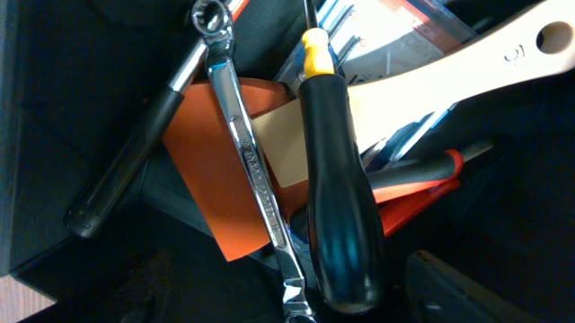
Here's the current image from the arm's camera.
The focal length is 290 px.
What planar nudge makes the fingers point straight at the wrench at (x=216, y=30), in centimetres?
left by 3.1 cm, up by 6.8 cm
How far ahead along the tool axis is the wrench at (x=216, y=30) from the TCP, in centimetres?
6.8 cm
